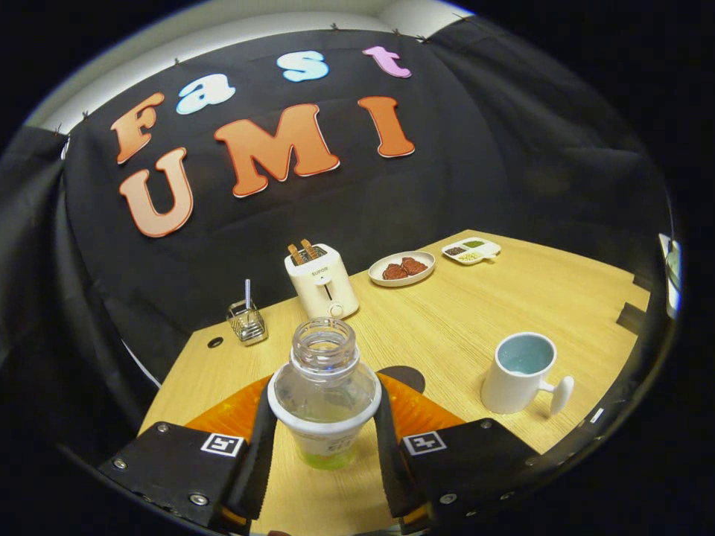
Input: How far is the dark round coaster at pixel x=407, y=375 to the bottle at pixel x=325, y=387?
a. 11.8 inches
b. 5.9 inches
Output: a. 11.8 inches
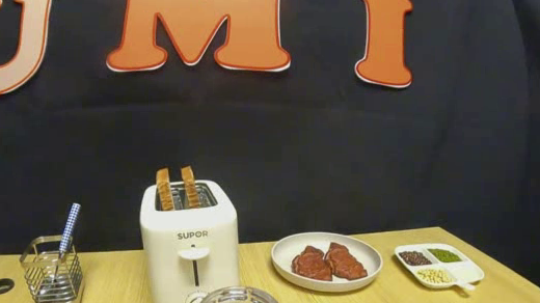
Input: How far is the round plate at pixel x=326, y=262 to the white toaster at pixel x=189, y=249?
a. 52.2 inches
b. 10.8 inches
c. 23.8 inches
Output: b. 10.8 inches
